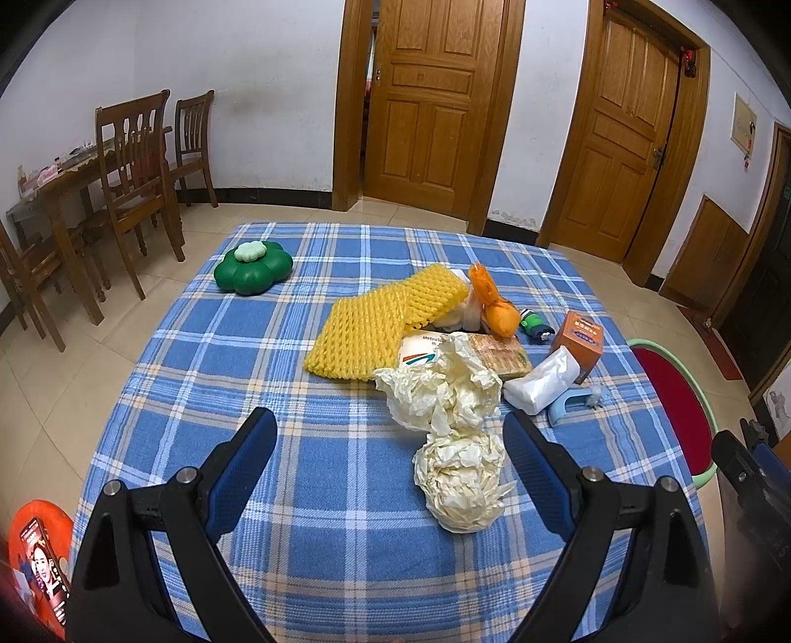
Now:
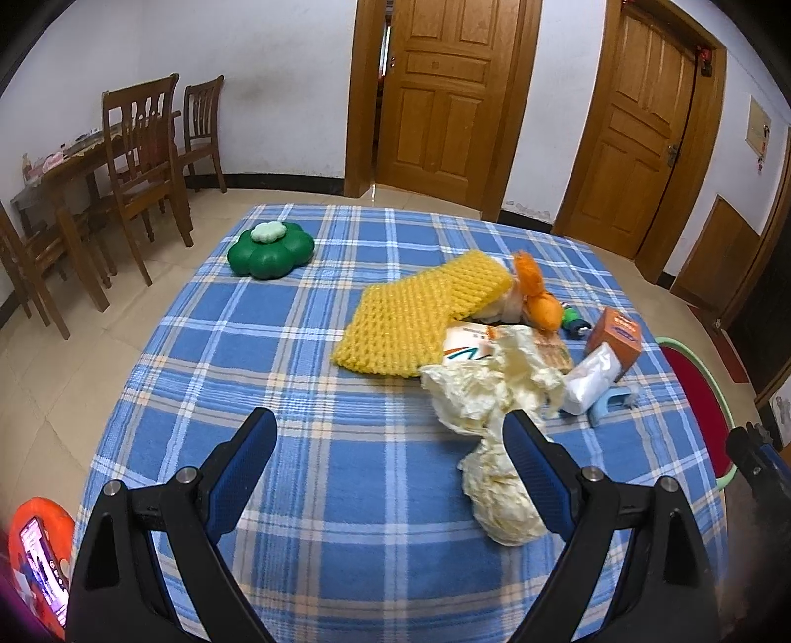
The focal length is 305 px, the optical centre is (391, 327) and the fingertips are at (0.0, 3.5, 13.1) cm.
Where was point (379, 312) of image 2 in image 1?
[345, 324]
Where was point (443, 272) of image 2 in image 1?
[404, 285]
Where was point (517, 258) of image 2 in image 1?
[473, 269]
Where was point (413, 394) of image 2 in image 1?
[375, 396]
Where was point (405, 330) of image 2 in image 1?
[365, 338]
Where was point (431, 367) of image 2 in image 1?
[383, 370]
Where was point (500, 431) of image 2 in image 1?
[441, 426]
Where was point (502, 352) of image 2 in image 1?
[444, 356]
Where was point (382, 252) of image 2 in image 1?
[356, 267]
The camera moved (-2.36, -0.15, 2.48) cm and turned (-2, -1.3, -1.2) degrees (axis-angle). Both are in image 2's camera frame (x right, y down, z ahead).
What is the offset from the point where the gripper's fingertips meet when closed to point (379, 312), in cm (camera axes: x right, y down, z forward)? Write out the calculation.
Match in image 1: (345, 324)
Lens distortion: small
Corrected for the turn = (345, 324) rotated by (2, 1.3, 1.2) degrees = (352, 312)
Shift in x = 352 - 379 = -27 px
Pixels from centre = 352 - 391 = -39 px
Depth = (focal length * move right - pixels from centre * move ahead) / shift = (305 * (-2.36) - (-39) * 2.48) / (-27) = (-719.8 - (-96.72)) / (-27) = -623.08 / (-27) = 23.1 cm
Right of the camera = (x - centre x) * depth / focal length = (379 - 391) * 23.1 / 305 = -0.9 cm
Down from the camera = (y - centre y) * depth / focal length = (312 - 327) * 23.1 / 305 = -1.1 cm
From the fingertips = (right, down, depth) - fingertips = (-0.9, -1.1, 23.1) - (0.0, 3.5, 13.1) = (-0.9, -4.6, 10.0) cm
Between the fingers? no
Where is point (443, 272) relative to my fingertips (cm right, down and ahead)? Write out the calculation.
Match in image 1: (404, 285)
Lens distortion: small
Corrected for the turn = (404, 285) rotated by (2, 1.3, 1.2) degrees = (412, 274)
Shift in x = 412 - 443 = -31 px
Pixels from centre = 412 - 391 = 21 px
Depth = (focal length * move right - pixels from centre * move ahead) / shift = (305 * (-2.36) - 21 * 2.48) / (-31) = (-719.8 - 52.08) / (-31) = -771.88 / (-31) = 24.9 cm
Right of the camera = (x - centre x) * depth / focal length = (443 - 391) * 24.9 / 305 = 4.2 cm
Down from the camera = (y - centre y) * depth / focal length = (272 - 327) * 24.9 / 305 = -4.5 cm
From the fingertips = (right, down, depth) - fingertips = (4.2, -4.5, 24.9) - (0.0, 3.5, 13.1) = (4.2, -8.0, 11.8) cm
Between the fingers? no
